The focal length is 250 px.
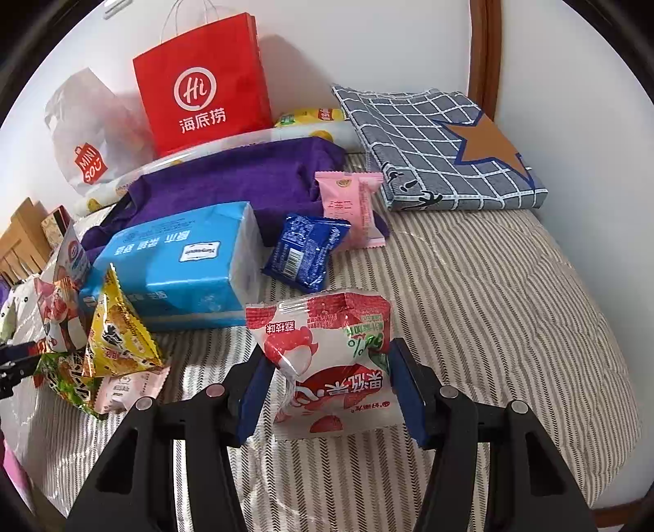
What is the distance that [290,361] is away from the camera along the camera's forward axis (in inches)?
3.69

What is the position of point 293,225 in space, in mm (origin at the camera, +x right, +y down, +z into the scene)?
(-30, -41, 193)

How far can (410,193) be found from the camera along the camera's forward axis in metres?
0.229

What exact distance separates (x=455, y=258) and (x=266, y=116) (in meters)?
0.394

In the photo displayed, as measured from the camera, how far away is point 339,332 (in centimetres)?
9.7

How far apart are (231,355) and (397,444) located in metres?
0.121

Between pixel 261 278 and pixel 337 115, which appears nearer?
pixel 261 278

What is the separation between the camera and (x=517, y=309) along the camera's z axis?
0.555 ft

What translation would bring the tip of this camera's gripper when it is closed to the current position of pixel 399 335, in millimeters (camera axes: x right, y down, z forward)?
(45, 2, 35)

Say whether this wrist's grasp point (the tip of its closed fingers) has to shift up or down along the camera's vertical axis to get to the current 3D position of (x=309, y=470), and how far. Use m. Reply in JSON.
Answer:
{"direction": "down", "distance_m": 0.070}

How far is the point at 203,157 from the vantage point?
33.4cm

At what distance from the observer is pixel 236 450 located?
0.116 meters

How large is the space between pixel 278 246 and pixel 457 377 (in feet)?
0.529

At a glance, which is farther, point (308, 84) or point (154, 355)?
point (308, 84)

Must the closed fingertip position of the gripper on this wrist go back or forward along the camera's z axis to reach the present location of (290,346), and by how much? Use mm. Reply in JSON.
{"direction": "back", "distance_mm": 34}

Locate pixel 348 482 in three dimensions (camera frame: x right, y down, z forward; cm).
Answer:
(0.9, 11.1, 10.4)

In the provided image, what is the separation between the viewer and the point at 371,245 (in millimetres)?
218

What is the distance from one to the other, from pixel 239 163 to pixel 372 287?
29.4cm

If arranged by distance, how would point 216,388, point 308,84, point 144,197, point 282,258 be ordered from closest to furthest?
point 216,388 → point 282,258 → point 144,197 → point 308,84

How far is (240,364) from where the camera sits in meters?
0.090

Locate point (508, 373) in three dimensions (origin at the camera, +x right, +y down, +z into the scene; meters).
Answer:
(0.123, 0.067, 0.135)

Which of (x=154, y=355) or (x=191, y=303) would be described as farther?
(x=191, y=303)

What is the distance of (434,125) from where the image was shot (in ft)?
1.082

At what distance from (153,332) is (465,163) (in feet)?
1.325

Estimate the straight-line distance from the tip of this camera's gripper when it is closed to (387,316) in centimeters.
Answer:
3.9

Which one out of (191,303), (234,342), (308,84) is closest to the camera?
(191,303)

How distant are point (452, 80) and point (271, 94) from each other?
1.329 ft
